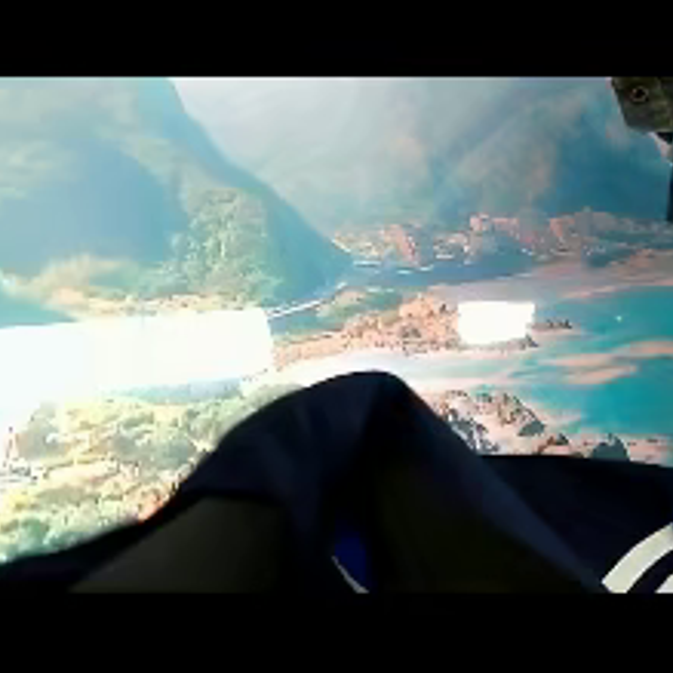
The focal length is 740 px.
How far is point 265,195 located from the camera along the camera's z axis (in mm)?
534

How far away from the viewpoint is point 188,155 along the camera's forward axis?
50.8 cm

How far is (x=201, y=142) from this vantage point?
0.514 meters

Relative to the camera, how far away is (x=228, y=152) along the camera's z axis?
525mm

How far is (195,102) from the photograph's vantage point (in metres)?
0.514

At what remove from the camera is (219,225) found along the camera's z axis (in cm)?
50.6

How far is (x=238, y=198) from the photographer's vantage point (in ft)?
1.709

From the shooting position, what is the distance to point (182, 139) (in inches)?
19.97
